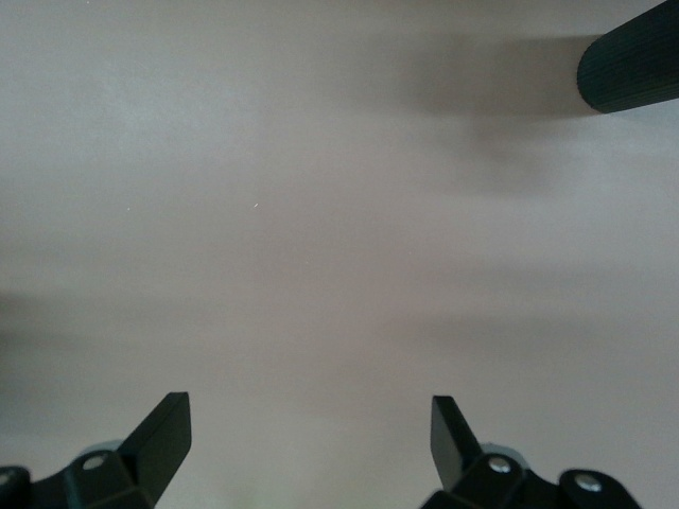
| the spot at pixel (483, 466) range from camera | 0.104 m |
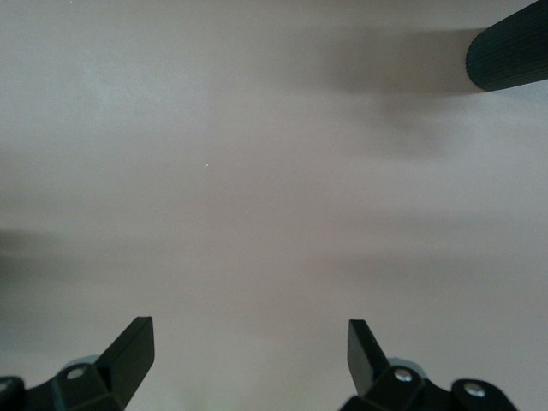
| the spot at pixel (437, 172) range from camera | 0.554 m |
